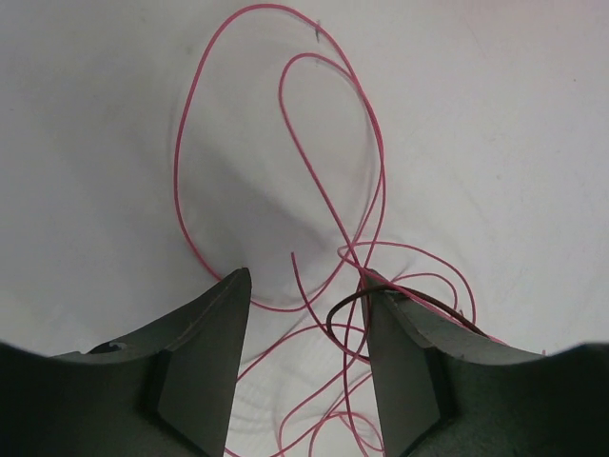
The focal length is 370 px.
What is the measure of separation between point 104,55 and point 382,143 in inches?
4.52

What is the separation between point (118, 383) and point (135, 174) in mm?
94

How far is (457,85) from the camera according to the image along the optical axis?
0.184 meters

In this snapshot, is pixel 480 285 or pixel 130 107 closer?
pixel 130 107

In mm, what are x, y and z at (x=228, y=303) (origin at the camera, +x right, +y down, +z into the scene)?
(-20, 21, 116)

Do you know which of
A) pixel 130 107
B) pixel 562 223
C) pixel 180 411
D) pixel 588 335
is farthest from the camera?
pixel 588 335

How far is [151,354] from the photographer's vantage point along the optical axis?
6.5 centimetres

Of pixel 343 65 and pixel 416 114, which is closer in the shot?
pixel 343 65

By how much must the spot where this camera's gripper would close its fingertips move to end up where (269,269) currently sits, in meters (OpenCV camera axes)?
(-0.009, -0.003, 0.010)

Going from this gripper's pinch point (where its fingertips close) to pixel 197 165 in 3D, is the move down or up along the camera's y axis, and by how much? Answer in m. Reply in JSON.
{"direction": "up", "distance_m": 0.043}

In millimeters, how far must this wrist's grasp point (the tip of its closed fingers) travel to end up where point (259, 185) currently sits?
39

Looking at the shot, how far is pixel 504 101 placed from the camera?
0.201 metres

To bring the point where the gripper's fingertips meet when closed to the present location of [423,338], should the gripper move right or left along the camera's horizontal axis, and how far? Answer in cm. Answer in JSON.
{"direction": "right", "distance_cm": 2.9}

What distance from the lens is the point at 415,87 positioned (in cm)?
17.2

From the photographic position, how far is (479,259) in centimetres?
22.0

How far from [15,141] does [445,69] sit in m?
0.179

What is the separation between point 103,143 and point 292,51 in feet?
0.254

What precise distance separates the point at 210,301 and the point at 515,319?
0.764ft

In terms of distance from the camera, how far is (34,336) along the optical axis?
127 millimetres

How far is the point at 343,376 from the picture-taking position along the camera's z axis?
0.192 meters

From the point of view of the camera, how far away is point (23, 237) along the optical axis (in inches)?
4.69

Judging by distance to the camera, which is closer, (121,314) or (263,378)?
(121,314)

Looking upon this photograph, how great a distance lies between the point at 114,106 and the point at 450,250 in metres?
0.178

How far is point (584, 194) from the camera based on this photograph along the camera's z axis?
0.845ft

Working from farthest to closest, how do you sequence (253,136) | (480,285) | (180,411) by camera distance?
(480,285)
(253,136)
(180,411)

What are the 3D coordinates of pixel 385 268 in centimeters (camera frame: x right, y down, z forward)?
(4.7, 1.6, 18.9)

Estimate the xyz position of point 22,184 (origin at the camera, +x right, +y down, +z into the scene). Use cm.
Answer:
(-8.4, -1.6, 11.6)
